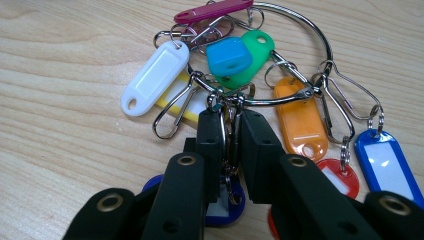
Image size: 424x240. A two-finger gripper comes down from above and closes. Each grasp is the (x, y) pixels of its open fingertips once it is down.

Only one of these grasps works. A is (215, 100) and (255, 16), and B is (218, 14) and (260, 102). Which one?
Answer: A

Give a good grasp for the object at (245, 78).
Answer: [[193, 40], [273, 82]]

